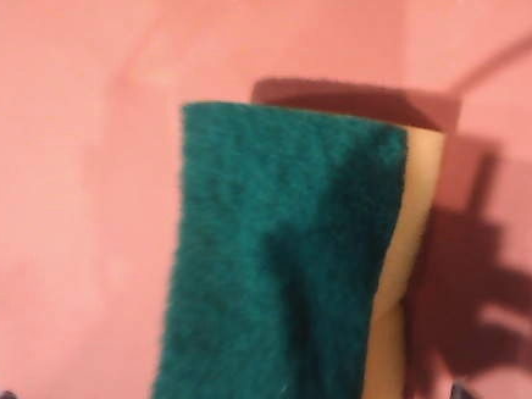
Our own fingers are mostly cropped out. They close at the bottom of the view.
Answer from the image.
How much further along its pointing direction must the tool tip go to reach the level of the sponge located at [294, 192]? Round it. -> Still 0.06m.
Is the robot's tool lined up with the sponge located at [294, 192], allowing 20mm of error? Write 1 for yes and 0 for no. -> 1
